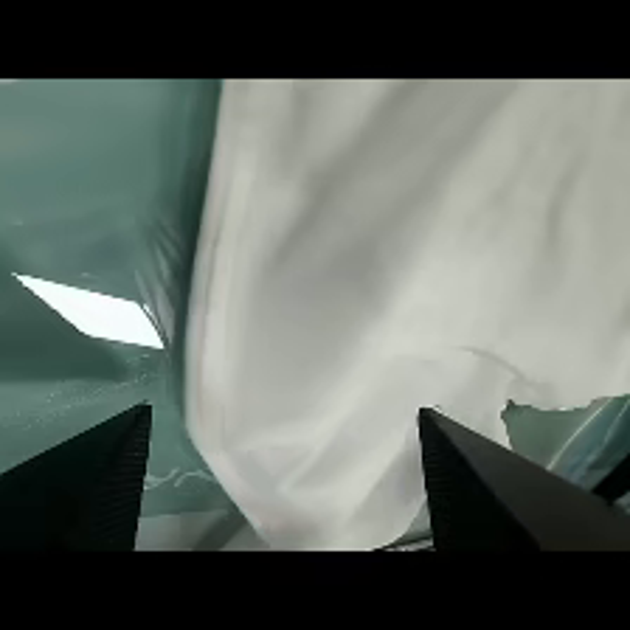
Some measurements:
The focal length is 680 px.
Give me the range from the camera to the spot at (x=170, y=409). Roughly 20.0 cm
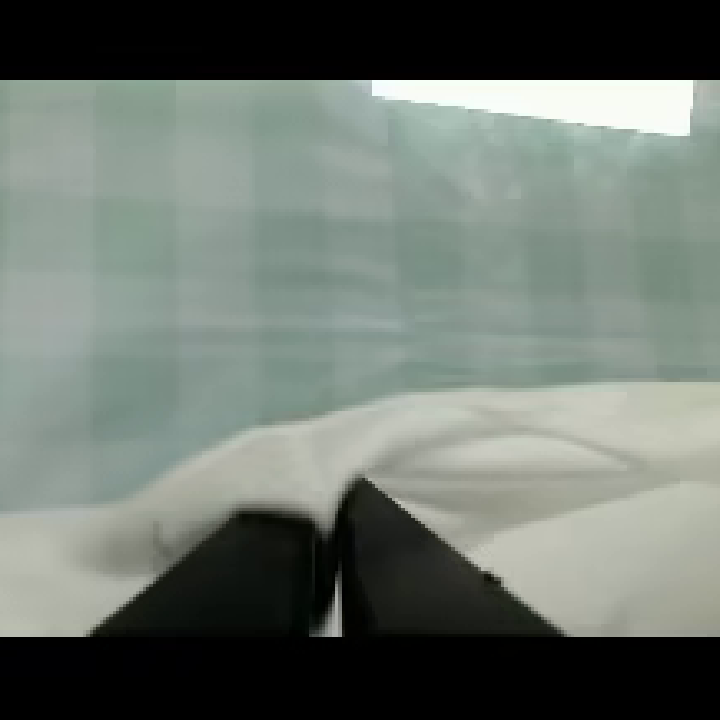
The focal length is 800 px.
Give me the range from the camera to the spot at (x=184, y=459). Roughly 35.9 cm
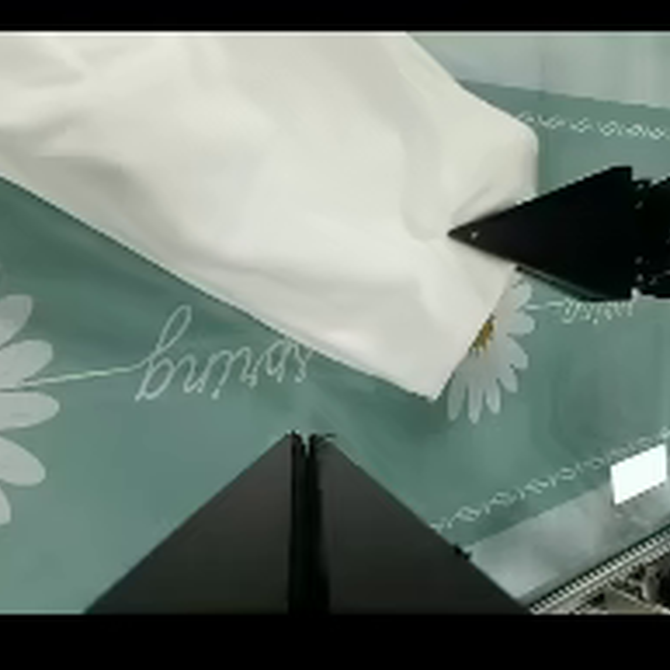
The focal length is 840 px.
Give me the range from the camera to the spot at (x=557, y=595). Roughly 53.0 cm
